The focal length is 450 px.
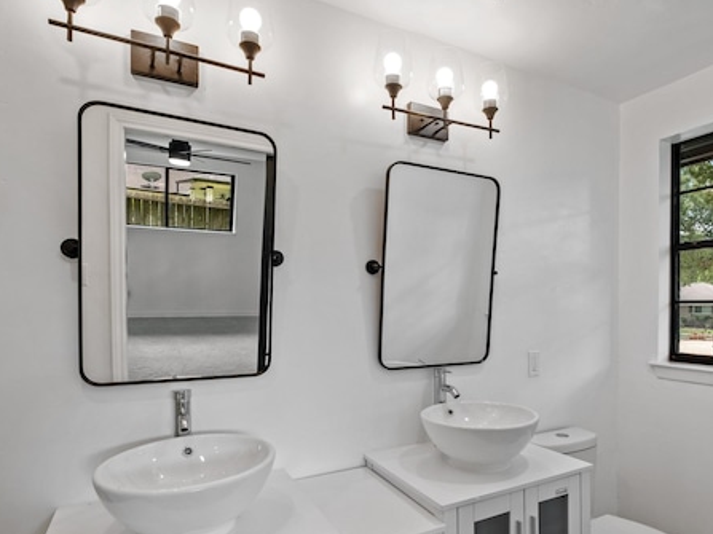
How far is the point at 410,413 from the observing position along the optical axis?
1.74 m

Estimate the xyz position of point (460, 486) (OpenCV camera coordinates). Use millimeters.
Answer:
(318, 670, 1309)

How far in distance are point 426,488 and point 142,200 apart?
118cm

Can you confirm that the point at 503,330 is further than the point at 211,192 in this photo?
Yes

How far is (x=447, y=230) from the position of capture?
1.83m

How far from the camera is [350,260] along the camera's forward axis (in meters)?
1.69

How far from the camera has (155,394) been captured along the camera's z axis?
142cm

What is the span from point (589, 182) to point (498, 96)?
0.80 meters

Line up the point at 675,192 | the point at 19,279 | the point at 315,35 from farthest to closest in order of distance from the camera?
1. the point at 675,192
2. the point at 315,35
3. the point at 19,279

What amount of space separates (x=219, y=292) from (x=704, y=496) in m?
2.22

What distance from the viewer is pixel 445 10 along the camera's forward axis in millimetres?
1711

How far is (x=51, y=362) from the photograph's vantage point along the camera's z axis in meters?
1.34

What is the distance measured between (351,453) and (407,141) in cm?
121

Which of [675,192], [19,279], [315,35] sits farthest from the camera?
[675,192]

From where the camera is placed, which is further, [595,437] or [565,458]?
[595,437]

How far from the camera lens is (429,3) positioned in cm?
168

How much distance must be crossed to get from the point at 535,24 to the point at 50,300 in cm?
188

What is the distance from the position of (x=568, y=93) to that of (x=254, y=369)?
6.45 ft

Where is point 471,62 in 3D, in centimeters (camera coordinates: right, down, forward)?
(51, -88, 197)

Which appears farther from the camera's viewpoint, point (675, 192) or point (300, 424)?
point (675, 192)

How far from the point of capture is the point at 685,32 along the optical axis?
5.65 feet

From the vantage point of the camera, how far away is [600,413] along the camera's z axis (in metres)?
2.17

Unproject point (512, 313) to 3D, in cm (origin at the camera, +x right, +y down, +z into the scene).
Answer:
(72, 21, 199)
